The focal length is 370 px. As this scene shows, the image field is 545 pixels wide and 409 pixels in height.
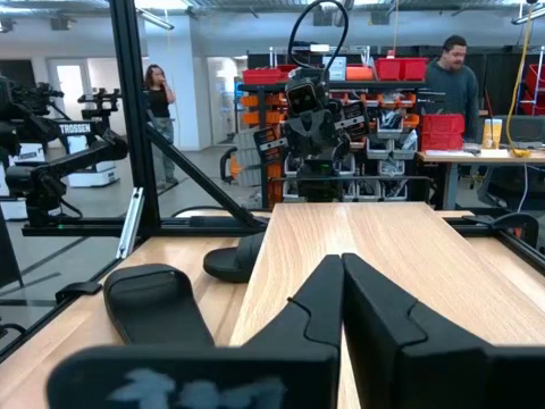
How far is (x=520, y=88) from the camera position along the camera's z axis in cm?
337.6

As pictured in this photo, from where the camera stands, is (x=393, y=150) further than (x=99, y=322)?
Yes

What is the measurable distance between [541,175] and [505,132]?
394mm

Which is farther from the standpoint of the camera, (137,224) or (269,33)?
(269,33)

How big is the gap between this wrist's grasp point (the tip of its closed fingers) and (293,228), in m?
0.277

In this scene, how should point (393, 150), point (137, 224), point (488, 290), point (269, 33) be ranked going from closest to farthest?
point (488, 290), point (137, 224), point (393, 150), point (269, 33)

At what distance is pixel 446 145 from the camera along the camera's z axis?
211.2 centimetres

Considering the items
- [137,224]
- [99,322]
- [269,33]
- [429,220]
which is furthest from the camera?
[269,33]

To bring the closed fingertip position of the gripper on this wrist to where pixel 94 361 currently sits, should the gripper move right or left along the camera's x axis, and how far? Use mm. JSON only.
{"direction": "left", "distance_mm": 37}

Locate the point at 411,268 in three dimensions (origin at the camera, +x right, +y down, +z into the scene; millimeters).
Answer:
(115, 53, 291)

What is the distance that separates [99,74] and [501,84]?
14.893 ft

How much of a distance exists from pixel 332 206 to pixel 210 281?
0.791 ft

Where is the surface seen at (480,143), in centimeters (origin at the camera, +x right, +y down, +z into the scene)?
(136.3, -39.7, 226.0)

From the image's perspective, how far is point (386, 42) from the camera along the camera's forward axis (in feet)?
13.660

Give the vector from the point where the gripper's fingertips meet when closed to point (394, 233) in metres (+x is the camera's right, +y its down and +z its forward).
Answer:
(0.107, 0.011, 0.260)

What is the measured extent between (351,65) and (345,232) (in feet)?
6.491

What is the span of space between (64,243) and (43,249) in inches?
5.02

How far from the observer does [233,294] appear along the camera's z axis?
533mm

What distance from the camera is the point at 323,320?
0.064 metres

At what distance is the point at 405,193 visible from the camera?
2.108 m

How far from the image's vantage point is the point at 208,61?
4702 mm

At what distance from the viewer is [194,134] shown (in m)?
4.841

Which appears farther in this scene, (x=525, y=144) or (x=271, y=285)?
(x=525, y=144)

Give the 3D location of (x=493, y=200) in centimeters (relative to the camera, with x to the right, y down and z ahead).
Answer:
(151.7, -2.7, 236.5)

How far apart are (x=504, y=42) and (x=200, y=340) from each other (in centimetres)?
482.6

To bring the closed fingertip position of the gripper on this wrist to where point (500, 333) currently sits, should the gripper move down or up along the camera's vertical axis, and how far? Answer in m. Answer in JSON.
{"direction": "down", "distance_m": 0.057}

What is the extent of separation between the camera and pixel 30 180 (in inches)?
30.29
